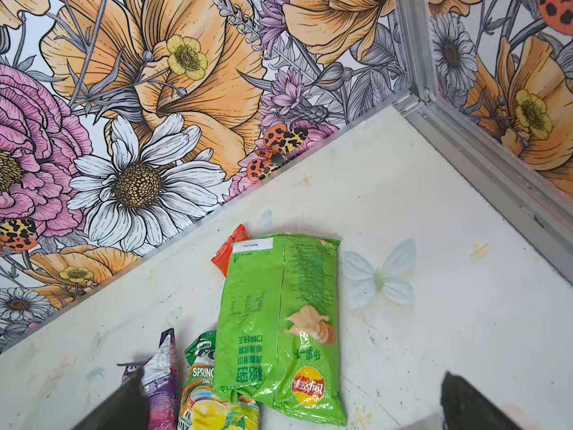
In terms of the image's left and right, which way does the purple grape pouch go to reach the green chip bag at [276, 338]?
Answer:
Right
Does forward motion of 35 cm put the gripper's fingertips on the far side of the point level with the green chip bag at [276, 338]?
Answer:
Yes
